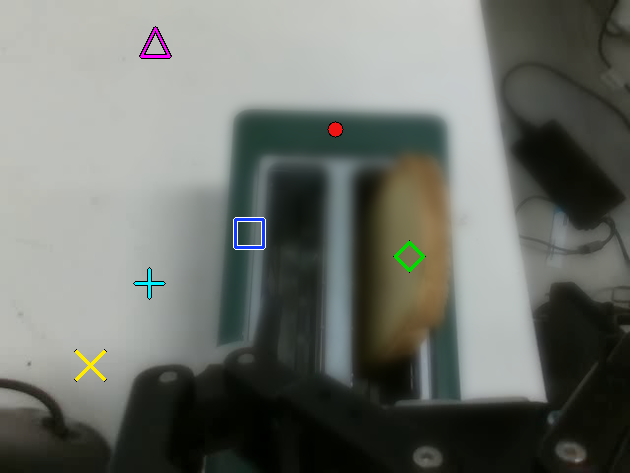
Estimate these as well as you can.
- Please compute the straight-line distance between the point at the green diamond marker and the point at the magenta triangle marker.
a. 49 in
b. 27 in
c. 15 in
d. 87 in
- c
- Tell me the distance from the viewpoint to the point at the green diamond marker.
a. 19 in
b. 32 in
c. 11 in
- c
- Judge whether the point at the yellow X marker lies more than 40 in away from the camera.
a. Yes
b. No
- b
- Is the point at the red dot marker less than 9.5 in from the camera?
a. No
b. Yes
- a
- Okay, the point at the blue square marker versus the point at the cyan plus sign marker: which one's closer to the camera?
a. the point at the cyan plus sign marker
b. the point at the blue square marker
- b
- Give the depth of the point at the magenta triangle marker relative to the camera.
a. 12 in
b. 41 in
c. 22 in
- c
